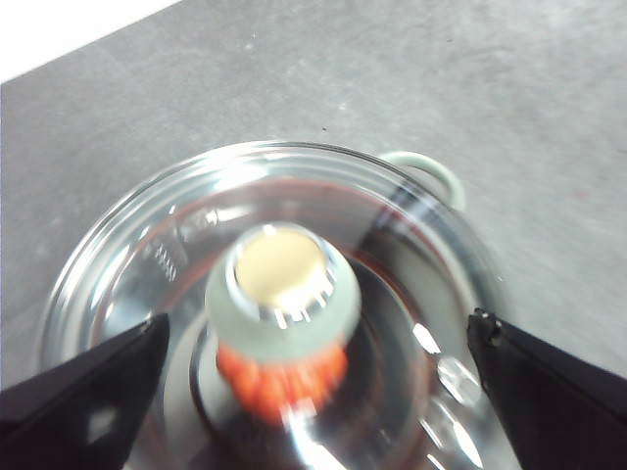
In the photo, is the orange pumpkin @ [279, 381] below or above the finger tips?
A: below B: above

A

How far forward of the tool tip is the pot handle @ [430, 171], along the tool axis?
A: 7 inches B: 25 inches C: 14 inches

A

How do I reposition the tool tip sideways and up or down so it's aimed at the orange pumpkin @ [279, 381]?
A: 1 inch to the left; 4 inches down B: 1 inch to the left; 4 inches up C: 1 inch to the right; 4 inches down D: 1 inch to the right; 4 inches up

A

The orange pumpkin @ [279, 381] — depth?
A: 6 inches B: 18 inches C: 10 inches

C

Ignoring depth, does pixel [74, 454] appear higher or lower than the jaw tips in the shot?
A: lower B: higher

A

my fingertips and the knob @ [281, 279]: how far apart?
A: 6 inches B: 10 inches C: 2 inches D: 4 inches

C

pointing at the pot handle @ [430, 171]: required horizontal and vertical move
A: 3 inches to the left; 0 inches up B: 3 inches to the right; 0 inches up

B

